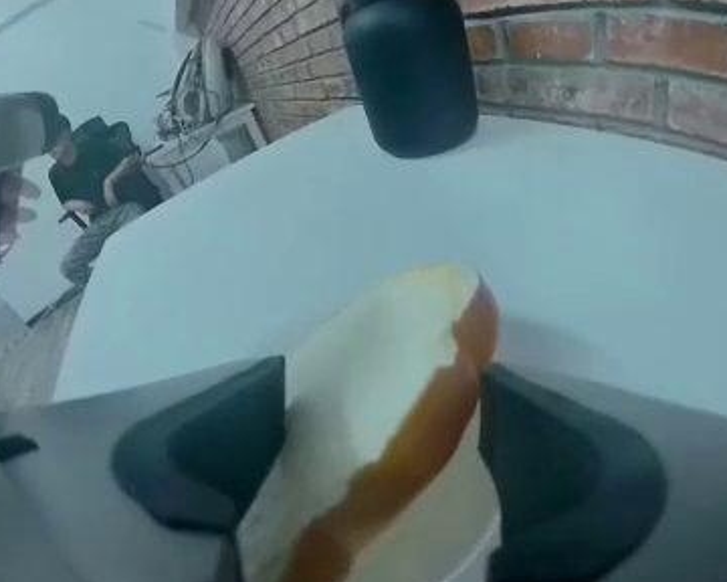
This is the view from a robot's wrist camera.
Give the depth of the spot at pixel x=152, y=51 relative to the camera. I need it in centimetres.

About 147.8 centimetres from the camera.

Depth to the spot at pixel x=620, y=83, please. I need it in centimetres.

19.4 centimetres, roughly.

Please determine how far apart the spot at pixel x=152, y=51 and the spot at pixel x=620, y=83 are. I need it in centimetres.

It's about 257.9 centimetres.

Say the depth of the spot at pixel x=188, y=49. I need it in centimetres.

I'd say 155.6 centimetres.

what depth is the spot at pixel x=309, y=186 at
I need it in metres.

About 0.361 metres.

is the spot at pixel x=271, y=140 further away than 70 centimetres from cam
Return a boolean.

True

